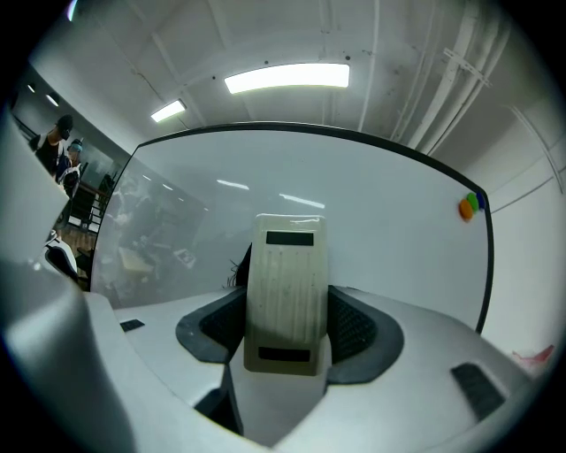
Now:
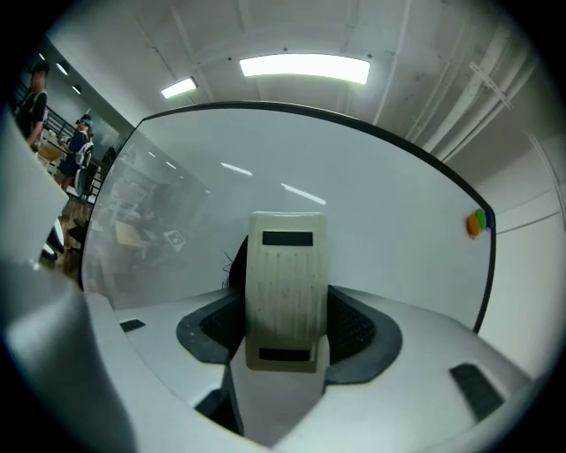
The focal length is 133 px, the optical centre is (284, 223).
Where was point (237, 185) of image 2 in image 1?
[236, 201]
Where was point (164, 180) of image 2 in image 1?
[164, 202]
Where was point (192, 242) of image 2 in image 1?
[196, 260]
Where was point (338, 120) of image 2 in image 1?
[325, 132]
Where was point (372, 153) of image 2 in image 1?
[360, 158]
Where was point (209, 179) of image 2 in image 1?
[208, 197]
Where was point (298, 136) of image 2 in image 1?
[289, 150]
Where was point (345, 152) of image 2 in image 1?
[334, 160]
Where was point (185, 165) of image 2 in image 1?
[183, 185]
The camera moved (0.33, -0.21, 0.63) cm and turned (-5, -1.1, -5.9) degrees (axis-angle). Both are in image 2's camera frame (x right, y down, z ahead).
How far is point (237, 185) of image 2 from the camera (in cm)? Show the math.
In image 1: (236, 201)
Lens distortion: small
Corrected for the turn = (236, 201) rotated by (5, 1.1, 5.9) degrees = (241, 184)
Parallax in x = 241 − 237 = 4 px, too small to triangulate
Estimated depth ≈ 14.6 cm
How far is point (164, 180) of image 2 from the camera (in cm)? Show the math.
In image 1: (164, 202)
Lens distortion: too large to triangulate
Estimated depth ≈ 17.7 cm
